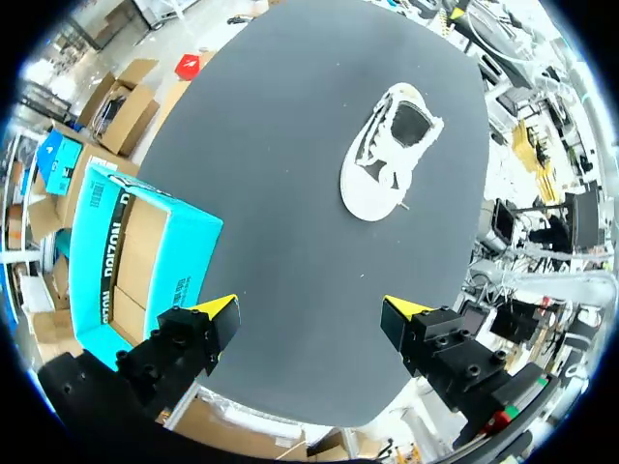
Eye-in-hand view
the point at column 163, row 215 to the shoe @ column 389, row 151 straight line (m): 0.374
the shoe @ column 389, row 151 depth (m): 0.240
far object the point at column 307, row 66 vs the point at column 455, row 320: point at column 307, row 66
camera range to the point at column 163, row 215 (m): 0.293
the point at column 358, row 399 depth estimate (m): 0.303
